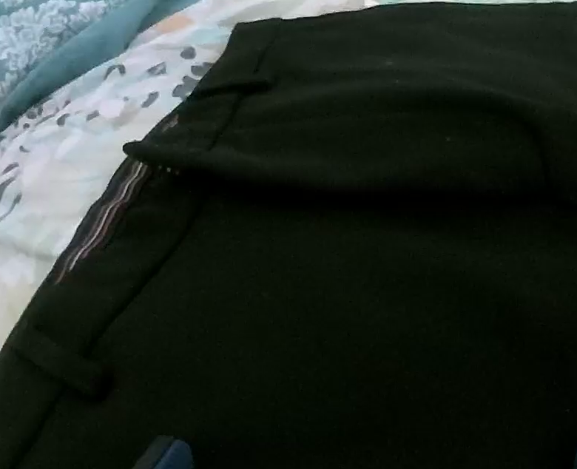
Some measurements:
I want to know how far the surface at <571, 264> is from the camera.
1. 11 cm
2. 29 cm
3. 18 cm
1.
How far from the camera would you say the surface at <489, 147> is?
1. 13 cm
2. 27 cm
1.
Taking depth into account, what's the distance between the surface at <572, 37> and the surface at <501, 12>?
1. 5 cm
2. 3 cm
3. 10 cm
1.
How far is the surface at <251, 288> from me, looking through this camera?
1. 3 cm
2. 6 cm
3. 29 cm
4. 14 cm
4.
